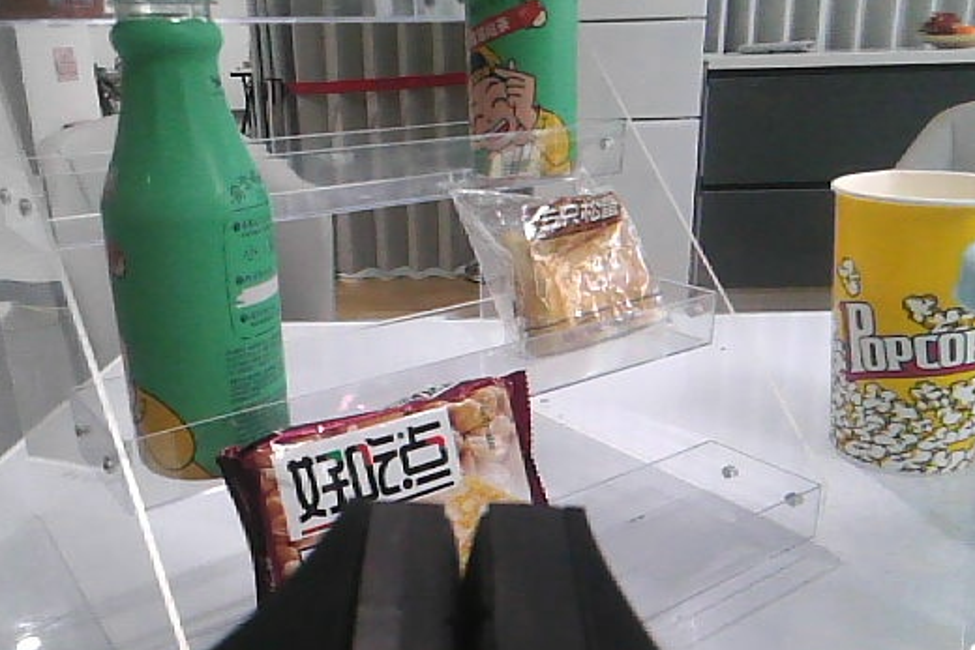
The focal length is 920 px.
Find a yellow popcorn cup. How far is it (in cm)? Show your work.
Position in the image: (927, 325)
Opposite edges: (932, 473), (942, 172)
Size in pixels = sqrt((942 - 932)^2 + (473 - 172)^2) = 301 px
Real size ≈ 19.5 cm
Depth = focal length * real size / size in pixels = 920 * 19.5 / 301 = 59.6 cm
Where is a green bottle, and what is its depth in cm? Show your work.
Position in the image: (194, 251)
Opposite edges: (101, 220), (271, 203)
Size in pixels = sqrt((271 - 101)^2 + (220 - 203)^2) = 171 px
Real size ≈ 6.5 cm
Depth = focal length * real size / size in pixels = 920 * 6.5 / 171 = 35.0 cm
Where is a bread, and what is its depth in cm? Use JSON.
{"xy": [569, 270], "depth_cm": 49.5}
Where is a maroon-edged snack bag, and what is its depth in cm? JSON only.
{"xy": [390, 476], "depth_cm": 37.3}
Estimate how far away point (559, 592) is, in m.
0.09
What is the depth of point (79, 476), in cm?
62.3
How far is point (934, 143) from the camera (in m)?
1.58
